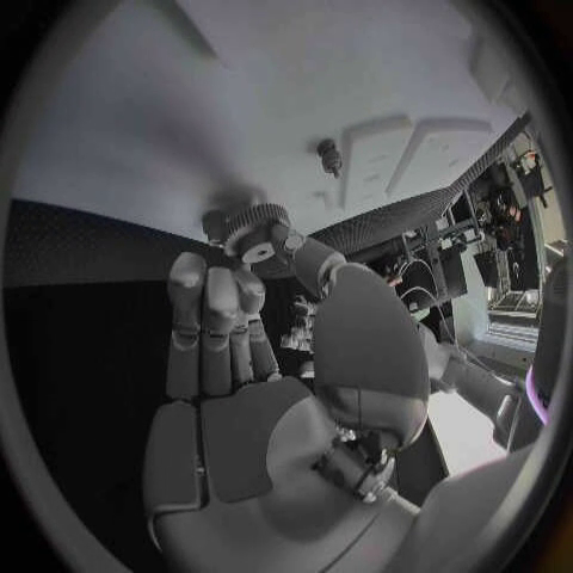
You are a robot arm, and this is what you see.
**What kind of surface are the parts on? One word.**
Table

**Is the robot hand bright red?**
No, it's grey.

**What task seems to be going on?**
A robot hand seems to be picking up or placing a toothed gear.

**Tell me the distance between the spot at pixel (396, 189) and the small toothed gear @ (256, 230). Roughly is fine.**
19 cm

